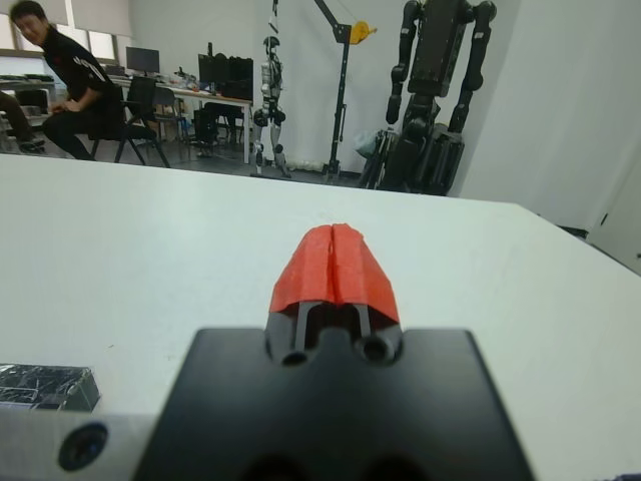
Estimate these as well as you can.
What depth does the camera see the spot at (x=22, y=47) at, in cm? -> 283.7 centimeters
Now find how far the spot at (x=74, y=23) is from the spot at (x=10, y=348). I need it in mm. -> 4760 millimeters
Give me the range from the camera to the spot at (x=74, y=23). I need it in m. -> 3.154 meters
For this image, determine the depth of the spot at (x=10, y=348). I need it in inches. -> 7.7 inches
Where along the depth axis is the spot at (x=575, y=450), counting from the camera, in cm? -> 18.6 centimeters
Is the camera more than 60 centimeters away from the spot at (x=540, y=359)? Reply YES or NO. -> NO
